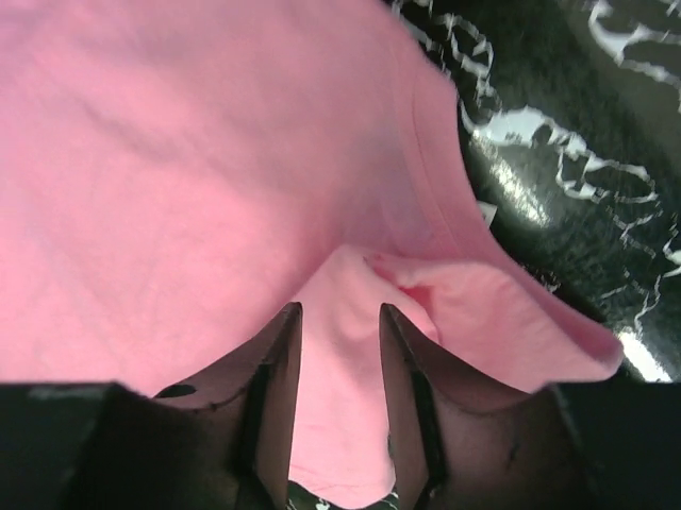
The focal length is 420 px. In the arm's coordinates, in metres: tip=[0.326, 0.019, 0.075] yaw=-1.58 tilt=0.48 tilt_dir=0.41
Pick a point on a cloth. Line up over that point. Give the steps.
Cloth: at (218, 162)
Going straight down, the gripper lands at: (356, 274)
Offset right in the picture ~ -0.076 m
Offset up in the picture ~ 0.038 m
Picture right, in the arm's axes = (cos(yaw), sin(yaw)) = (cos(-1.58), sin(-1.58)) = (-0.009, -1.000)
Picture up, in the arm's axes = (-sin(yaw), cos(yaw)) = (1.000, -0.009)
Move = offset right * picture right + offset up * picture up = -0.076 * (-0.009, -1.000) + 0.038 * (1.000, -0.009) = (0.039, 0.076) m
Target = tip + move = (0.326, 0.019) + (0.039, 0.076) = (0.365, 0.095) m
Distance to move = sqrt(0.039**2 + 0.076**2) = 0.085 m
Lined up before moving (within 0.02 m)? 0.085 >= 0.02, so no
